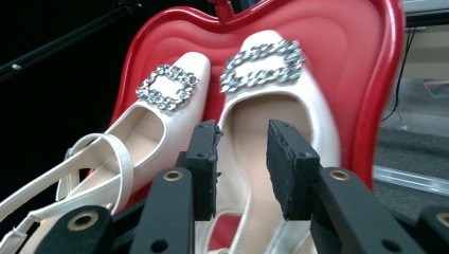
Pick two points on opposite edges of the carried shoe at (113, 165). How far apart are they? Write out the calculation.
Real span ~ 6.1 cm
Opposite edges: (87, 136), (135, 191)
Span in the image = sqrt((135 - 87)**2 + (191 - 136)**2) = 73 px
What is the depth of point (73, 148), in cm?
19.6
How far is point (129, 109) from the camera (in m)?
0.21
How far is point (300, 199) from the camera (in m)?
0.08
